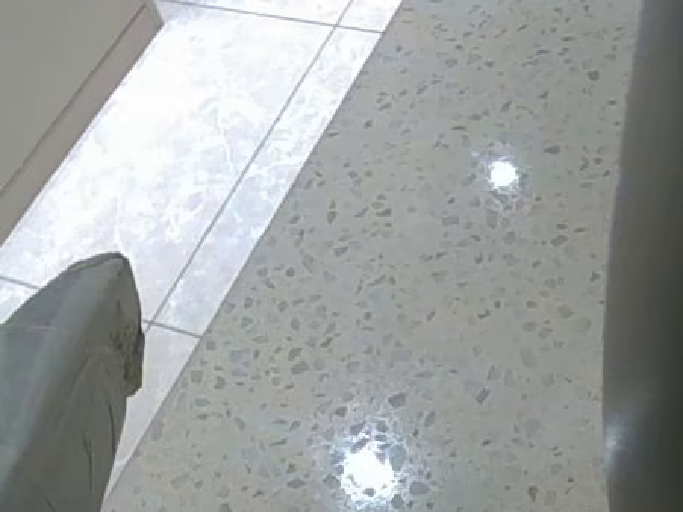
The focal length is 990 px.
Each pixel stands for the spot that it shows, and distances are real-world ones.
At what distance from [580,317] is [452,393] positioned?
38mm

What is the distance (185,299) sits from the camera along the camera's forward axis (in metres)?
1.373

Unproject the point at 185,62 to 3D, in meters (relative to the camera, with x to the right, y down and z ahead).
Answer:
(-0.254, -0.319, 1.688)

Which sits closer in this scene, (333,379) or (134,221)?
(333,379)

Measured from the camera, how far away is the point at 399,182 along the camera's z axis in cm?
28.2

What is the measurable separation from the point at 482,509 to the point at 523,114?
121mm

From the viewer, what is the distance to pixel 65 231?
4.960 feet

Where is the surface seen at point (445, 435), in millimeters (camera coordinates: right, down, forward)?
(25, 43, 231)

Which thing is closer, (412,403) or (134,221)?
(412,403)

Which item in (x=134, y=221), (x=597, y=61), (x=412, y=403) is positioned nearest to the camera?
(x=412, y=403)

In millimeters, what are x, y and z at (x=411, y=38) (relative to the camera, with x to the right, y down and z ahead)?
(23, -68, 317)

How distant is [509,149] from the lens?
0.914 ft

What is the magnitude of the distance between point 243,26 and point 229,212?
1.365 ft

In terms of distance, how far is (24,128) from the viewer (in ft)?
4.977

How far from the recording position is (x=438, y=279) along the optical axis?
0.848 ft

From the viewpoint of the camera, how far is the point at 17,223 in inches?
60.76

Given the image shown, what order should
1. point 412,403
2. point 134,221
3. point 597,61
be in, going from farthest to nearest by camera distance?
point 134,221 → point 597,61 → point 412,403

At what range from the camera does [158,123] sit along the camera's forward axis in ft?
5.294

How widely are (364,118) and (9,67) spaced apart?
1.286m

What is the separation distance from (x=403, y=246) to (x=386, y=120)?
4.8cm

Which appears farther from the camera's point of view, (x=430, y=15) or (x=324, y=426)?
(x=430, y=15)

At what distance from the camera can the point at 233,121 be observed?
1.573m

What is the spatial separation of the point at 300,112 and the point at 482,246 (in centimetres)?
131.0
